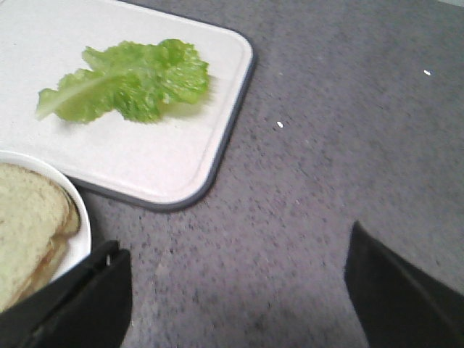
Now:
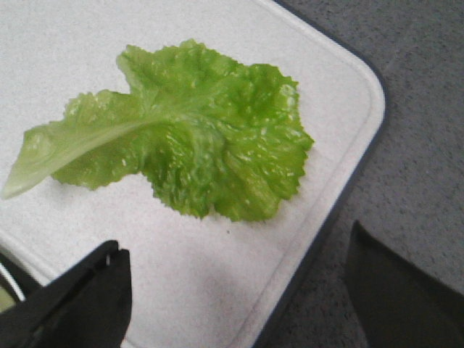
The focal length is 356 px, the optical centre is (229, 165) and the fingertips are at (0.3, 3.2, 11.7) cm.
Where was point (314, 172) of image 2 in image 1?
[219, 88]
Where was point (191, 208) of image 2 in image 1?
[149, 119]
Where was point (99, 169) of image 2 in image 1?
[87, 109]
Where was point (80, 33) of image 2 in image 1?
[55, 53]
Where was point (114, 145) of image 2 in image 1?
[92, 94]
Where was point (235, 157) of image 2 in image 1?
[166, 82]
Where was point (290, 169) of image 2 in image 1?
[199, 79]
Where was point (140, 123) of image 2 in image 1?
[105, 77]
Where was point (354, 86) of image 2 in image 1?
[230, 43]
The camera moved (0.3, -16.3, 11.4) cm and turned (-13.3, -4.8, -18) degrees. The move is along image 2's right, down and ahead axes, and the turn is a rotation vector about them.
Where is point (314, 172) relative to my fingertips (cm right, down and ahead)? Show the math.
Same point in image 1: (219, 88)
Lens distortion: small
With the camera's turn undone = (219, 88) rotated by (13.3, 4.8, 18) degrees = (289, 2)
Shift in y = 2 - 172 = -170 px
Pixels from centre = 2 - 165 = -163 px
Depth = (focal length * move down - pixels from centre * move ahead) / shift = (356 * (-16.3) - (-163) * 11.4) / (-170) = (-5802.8 - (-1858.2)) / (-170) = -3944.6 / (-170) = 23.2 cm
Right of the camera = (x - centre x) * depth / focal length = (314 - 229) * 23.2 / 356 = 5.5 cm
Down from the camera = (y - centre y) * depth / focal length = (172 - 165) * 23.2 / 356 = 0.5 cm
Offset = (right, down, depth) - fingertips = (5.5, 0.5, 23.2) - (0.3, 3.2, 11.7) = (5.2, -2.7, 11.5) cm
Is that point where the fingertips would close? no
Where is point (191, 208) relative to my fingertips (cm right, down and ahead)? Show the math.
Same point in image 1: (149, 119)
Lens distortion: small
With the camera's turn undone = (149, 119) rotated by (13.3, 4.8, 18) degrees = (208, 14)
Shift in y = 14 - 208 = -194 px
Pixels from centre = 14 - 165 = -151 px
Depth = (focal length * move down - pixels from centre * move ahead) / shift = (356 * (-16.3) - (-151) * 11.4) / (-194) = (-5802.8 - (-1721.4)) / (-194) = -4081.4 / (-194) = 21.0 cm
Right of the camera = (x - centre x) * depth / focal length = (191 - 229) * 21.0 / 356 = -2.2 cm
Down from the camera = (y - centre y) * depth / focal length = (208 - 165) * 21.0 / 356 = 2.5 cm
Offset = (right, down, depth) - fingertips = (-2.2, 2.5, 21.0) - (0.3, 3.2, 11.7) = (-2.5, -0.7, 9.3) cm
Is that point where the fingertips would close? no
